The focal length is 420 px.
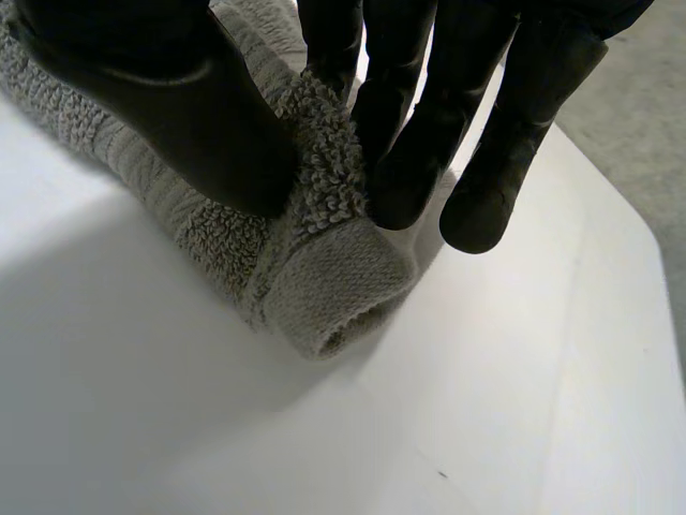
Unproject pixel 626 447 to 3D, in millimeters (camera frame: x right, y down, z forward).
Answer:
(159, 108, 232)

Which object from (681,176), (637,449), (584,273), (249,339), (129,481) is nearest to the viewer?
(129,481)

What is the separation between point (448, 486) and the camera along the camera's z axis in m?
0.14

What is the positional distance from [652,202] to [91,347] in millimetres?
657

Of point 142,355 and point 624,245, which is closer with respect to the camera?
point 142,355

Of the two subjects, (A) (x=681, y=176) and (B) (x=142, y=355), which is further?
(A) (x=681, y=176)

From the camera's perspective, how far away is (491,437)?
169mm

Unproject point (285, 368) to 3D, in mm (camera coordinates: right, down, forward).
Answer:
(-16, 35, 128)

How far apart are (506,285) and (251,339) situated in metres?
0.17

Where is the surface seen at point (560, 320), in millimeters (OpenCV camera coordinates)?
(136, 41, 259)

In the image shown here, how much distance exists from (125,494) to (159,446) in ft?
0.04

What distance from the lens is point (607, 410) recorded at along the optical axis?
0.24 metres

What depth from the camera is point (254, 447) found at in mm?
111

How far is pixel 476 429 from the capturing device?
0.17 meters

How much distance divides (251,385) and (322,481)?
0.03 metres

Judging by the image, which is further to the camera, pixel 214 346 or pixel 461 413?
pixel 461 413

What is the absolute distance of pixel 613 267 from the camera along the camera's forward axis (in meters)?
0.38

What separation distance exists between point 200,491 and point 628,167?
2.068 feet

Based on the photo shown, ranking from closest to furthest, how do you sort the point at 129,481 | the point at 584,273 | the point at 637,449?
the point at 129,481 → the point at 637,449 → the point at 584,273

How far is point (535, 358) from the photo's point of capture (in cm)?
21.9

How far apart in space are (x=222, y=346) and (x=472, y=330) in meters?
0.12

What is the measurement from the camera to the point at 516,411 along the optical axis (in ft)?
0.61

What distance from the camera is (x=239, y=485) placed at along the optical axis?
0.342 ft
